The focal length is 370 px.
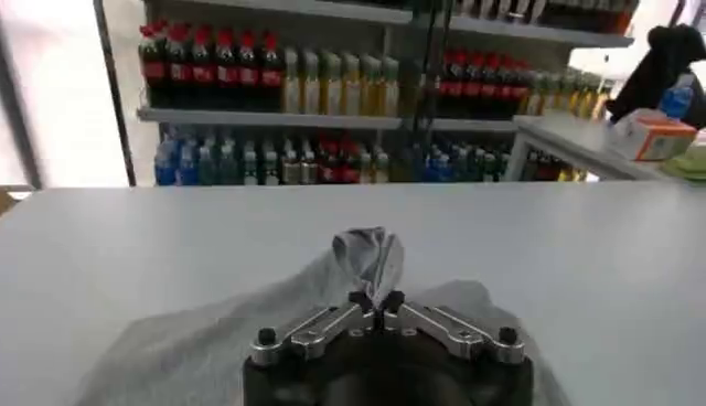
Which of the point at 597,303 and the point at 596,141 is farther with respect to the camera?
the point at 596,141

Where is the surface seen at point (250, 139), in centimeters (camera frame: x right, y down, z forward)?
(-41.1, -27.1, 144.8)

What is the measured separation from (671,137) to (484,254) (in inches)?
32.35

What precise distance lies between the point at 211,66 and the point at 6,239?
2.983ft

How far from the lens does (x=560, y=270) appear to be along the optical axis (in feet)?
1.435

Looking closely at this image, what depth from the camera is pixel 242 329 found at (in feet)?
0.925

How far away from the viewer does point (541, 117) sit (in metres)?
1.300

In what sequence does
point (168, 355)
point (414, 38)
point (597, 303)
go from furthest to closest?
point (414, 38), point (597, 303), point (168, 355)

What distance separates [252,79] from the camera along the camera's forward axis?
1.191m

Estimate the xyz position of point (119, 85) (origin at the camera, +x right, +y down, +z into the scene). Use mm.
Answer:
(-739, -385, 1137)

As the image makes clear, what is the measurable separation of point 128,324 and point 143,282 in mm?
56

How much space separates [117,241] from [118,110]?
0.836 metres

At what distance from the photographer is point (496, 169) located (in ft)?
5.108

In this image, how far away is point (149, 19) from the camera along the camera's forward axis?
52.24 inches

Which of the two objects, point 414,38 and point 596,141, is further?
point 414,38

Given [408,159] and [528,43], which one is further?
[528,43]

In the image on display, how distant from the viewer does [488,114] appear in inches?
58.05

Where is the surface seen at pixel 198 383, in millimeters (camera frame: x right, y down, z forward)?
(-105, 118, 243)

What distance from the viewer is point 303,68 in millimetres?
1244

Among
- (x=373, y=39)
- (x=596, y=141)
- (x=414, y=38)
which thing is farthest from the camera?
(x=373, y=39)

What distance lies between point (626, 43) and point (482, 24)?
68.1cm

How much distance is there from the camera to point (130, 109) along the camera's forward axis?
1139mm

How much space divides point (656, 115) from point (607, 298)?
85.5 centimetres
